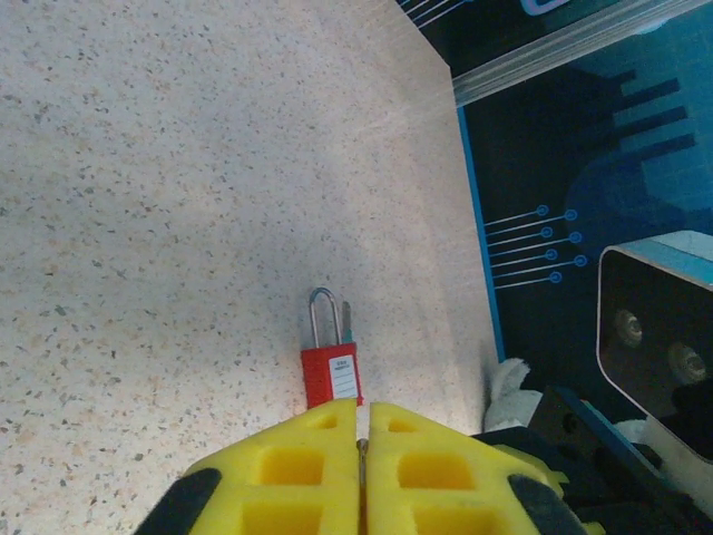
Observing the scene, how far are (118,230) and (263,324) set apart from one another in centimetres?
10.2

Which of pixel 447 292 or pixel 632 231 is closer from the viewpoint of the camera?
pixel 447 292

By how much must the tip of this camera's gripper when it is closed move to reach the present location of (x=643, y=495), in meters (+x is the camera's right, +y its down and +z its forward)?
(0.072, 0.024, 0.016)

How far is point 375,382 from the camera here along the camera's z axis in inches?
14.40

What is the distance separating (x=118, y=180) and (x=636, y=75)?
726mm

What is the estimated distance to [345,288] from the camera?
0.357m

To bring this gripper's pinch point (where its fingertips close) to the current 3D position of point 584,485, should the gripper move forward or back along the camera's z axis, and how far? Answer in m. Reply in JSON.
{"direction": "forward", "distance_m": 0.020}

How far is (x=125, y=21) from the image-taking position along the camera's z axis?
23.7 centimetres

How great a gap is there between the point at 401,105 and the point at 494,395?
384mm

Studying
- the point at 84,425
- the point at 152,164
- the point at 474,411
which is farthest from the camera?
the point at 474,411

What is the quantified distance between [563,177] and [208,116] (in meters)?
0.591

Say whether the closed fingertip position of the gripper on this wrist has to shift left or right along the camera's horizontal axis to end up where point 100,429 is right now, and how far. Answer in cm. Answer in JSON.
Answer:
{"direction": "left", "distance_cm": 11.2}

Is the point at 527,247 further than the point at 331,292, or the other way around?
the point at 527,247

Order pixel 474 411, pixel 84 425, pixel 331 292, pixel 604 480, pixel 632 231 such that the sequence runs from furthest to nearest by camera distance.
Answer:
pixel 632 231 > pixel 474 411 > pixel 331 292 > pixel 84 425 > pixel 604 480

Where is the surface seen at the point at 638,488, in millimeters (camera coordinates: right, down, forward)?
(73, 57, 111)

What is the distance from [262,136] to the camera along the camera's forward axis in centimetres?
31.1

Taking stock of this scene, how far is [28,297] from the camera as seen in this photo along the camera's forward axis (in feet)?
0.571

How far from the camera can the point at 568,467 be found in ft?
0.389

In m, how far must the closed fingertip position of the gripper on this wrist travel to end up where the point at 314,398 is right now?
0.205

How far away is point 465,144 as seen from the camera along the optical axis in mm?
768

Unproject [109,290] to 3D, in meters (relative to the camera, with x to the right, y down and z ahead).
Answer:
(-0.115, 0.011, 0.201)

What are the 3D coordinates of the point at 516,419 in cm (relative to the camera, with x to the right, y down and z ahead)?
(18.8, 17.9, 50.7)

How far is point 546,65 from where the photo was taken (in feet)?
2.305

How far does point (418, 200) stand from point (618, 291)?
0.415m

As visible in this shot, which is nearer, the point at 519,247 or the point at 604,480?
the point at 604,480

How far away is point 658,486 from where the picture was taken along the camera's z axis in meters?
0.111

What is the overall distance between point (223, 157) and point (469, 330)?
0.401m
